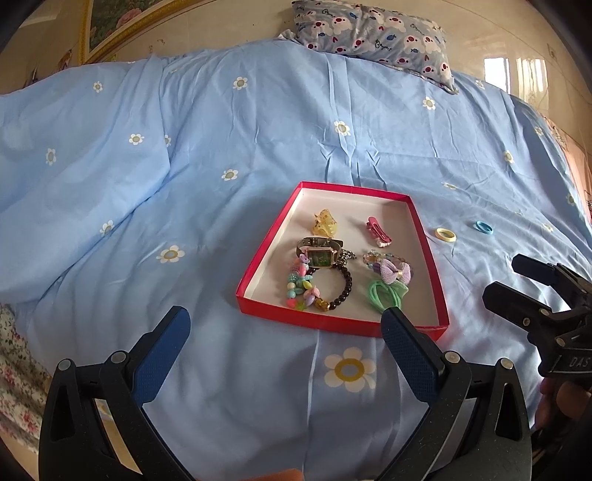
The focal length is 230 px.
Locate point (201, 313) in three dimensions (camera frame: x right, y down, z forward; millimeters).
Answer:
(-99, 83, 248)

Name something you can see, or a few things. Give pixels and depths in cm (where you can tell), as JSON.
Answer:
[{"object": "shallow red tray", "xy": [258, 259], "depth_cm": 26.2}, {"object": "floral cloth", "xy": [18, 374]}, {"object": "yellow ring", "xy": [446, 235]}, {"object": "patterned pillow", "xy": [374, 33]}, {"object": "watch", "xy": [319, 255], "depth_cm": 26.1}, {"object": "blue ring", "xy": [484, 228]}]

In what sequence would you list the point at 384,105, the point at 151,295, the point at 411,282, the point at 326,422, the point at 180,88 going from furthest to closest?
the point at 180,88 → the point at 384,105 → the point at 151,295 → the point at 411,282 → the point at 326,422

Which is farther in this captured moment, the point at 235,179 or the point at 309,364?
the point at 235,179

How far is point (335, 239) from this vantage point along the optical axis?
323 millimetres

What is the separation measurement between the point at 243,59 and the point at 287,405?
0.800 metres

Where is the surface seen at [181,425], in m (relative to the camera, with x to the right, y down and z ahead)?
(-0.095, 0.167, 0.143)

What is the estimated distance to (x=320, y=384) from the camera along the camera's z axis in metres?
0.165

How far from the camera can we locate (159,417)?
0.479 ft

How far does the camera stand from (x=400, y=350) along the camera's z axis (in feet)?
0.271

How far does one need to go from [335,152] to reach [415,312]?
0.468 m

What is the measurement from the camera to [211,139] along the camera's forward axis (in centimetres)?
61.4

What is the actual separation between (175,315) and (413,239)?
0.327 meters

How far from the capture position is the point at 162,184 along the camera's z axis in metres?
0.614

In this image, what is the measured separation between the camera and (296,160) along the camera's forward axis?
0.566 m

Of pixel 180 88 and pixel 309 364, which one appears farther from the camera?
pixel 180 88

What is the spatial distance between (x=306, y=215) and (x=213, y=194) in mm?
261

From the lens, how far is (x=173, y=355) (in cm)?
8.2
